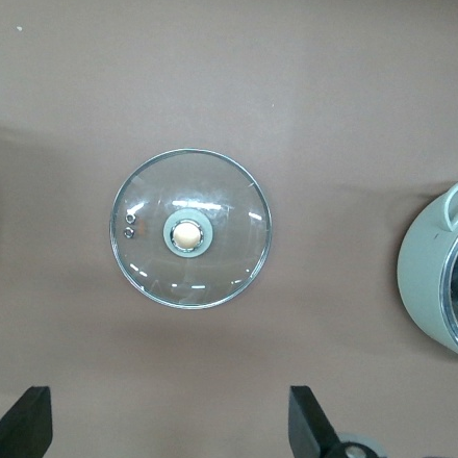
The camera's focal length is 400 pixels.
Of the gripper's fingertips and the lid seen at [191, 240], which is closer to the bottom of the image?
The gripper's fingertips.
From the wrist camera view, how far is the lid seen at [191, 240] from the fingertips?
39.4cm.
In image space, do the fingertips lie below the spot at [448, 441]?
No.
